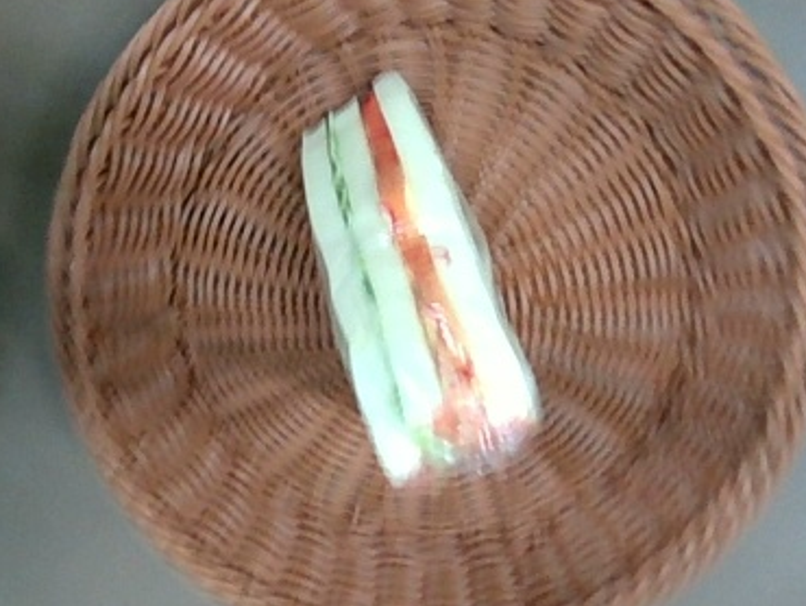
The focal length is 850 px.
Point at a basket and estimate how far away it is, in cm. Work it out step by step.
Pixel: (628, 138)
Endpoints: (95, 452), (798, 100)
Size in pixels = sqrt((798 - 95)**2 + (452 - 100)**2) = 786 px
Real size ~ 28.7 cm
Distance = focal length * real size / size in pixels = 850 * 28.7 / 786 = 31.0 cm
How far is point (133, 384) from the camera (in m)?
0.353
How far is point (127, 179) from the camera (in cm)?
32.3
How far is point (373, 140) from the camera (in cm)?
30.2
